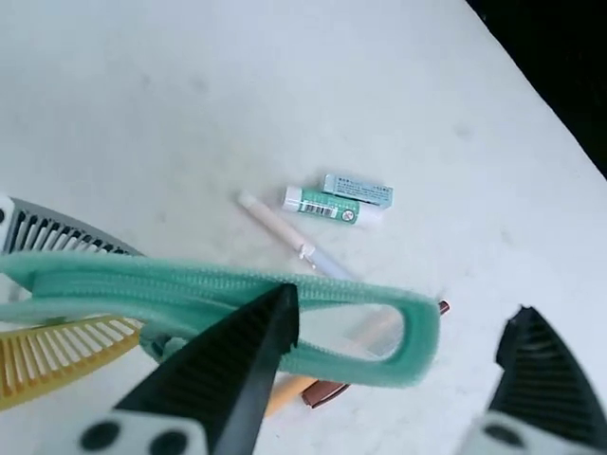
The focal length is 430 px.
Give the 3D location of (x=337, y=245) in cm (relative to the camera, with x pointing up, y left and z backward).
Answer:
(-1.3, -1.9, -33.0)

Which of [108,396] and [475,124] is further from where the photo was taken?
[475,124]

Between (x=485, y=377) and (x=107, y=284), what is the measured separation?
1.001 feet

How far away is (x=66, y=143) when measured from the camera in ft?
0.969

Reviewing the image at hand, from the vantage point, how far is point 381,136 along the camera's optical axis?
1.131 feet

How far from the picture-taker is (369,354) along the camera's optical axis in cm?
32.4

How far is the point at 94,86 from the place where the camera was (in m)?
0.302

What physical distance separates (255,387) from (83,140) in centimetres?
26.5

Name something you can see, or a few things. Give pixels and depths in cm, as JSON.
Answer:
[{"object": "glue stick", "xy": [332, 207], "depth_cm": 32.4}, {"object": "eraser", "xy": [358, 191], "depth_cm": 32.4}, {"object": "brown-and-orange pen", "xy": [323, 390], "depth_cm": 30.6}, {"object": "pale pen", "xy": [284, 231], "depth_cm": 32.1}]

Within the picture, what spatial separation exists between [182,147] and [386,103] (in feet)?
0.538

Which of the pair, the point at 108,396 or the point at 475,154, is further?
the point at 475,154

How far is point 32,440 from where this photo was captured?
0.266 meters

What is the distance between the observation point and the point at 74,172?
29.5 centimetres

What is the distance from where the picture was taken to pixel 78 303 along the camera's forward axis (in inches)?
5.45

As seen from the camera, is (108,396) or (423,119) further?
(423,119)

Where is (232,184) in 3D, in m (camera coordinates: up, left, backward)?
(0.032, 0.059, -0.318)

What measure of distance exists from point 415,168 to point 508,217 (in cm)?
9.0

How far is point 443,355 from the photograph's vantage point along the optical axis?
0.337 m
